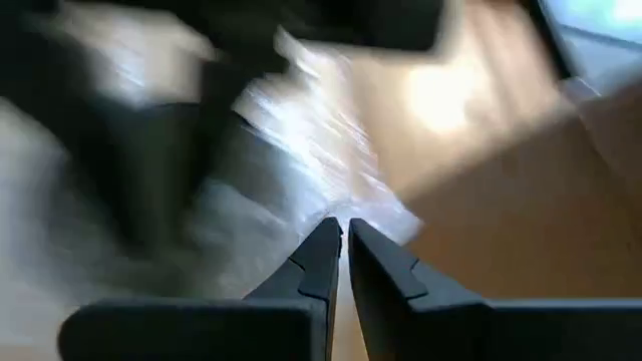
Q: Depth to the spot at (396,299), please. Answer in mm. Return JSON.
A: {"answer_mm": 60}
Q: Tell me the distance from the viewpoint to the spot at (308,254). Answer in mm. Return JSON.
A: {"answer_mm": 77}
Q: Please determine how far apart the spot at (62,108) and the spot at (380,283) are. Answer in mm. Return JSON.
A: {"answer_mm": 84}
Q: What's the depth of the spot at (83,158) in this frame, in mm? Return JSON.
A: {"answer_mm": 84}
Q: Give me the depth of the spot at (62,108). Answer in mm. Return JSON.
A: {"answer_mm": 76}
